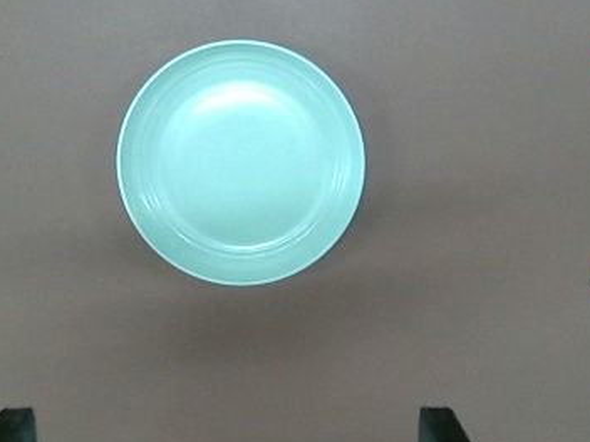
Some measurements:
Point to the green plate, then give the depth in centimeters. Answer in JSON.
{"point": [242, 163], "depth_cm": 53.1}
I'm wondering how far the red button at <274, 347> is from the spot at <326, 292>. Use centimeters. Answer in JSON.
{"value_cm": null}
